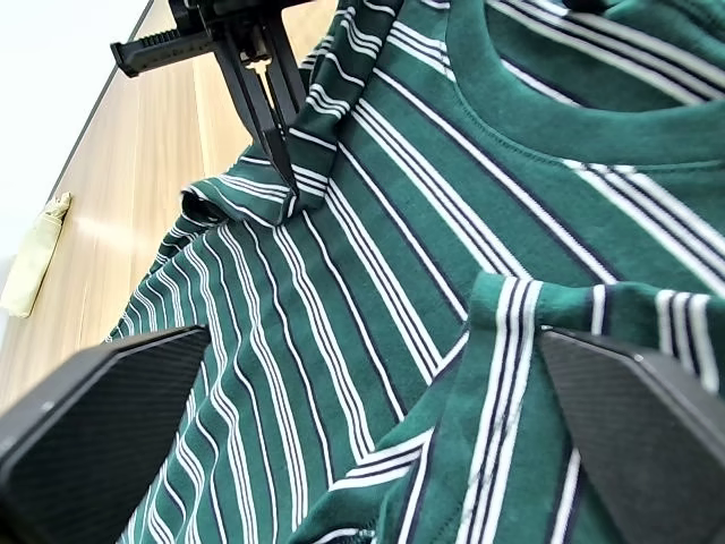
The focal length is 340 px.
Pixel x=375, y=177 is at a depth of 16 centimeters.
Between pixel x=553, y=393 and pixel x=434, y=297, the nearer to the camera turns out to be pixel x=553, y=393.
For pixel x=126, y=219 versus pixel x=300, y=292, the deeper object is pixel x=126, y=219.
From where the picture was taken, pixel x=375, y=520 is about 11 centimeters away.
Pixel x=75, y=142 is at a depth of 68 centimeters.
